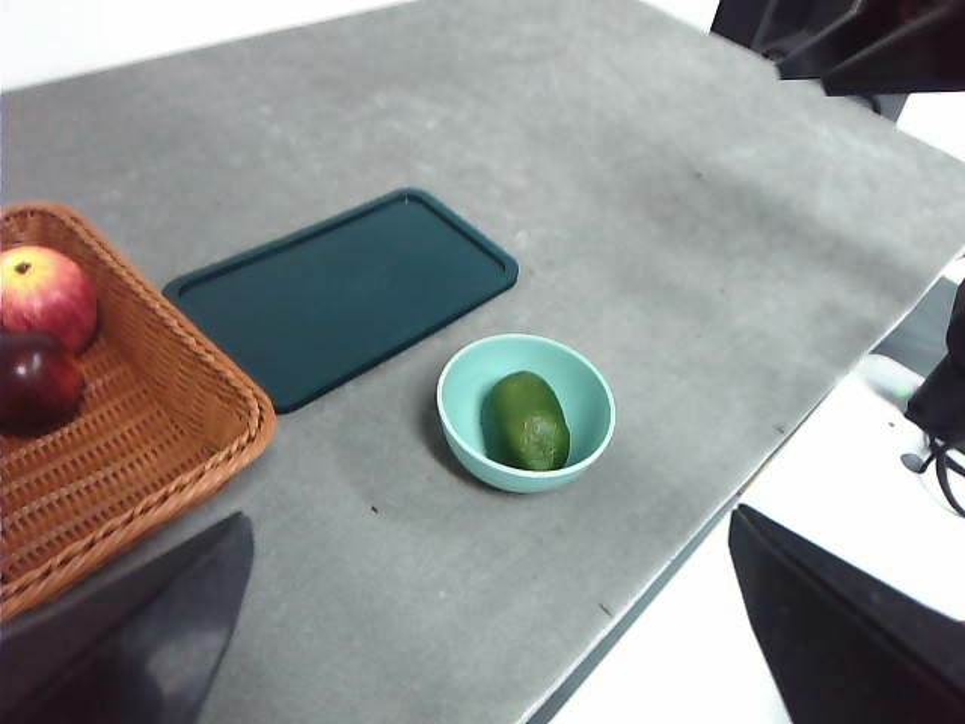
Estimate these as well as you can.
approach-axis distance from fingertips to the avocado @ column 523, row 423 (inches): 12
the maroon fruit @ column 41, row 380 sideways correction (inches; positive means right): -11
lateral move to align with the wicker basket @ column 172, row 418 (inches; use signs: + is right): -9
the wicker basket @ column 172, row 418 distance to camera (inches): 18
